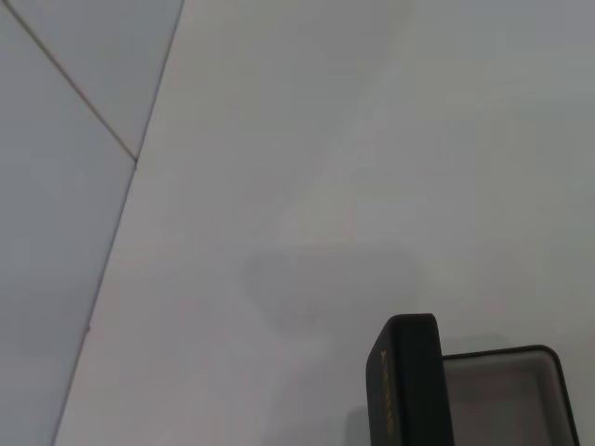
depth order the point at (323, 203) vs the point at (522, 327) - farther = point at (323, 203)
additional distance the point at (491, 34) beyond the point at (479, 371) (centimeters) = 12.8
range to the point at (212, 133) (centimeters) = 45.6
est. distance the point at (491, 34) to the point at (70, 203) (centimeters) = 32.5
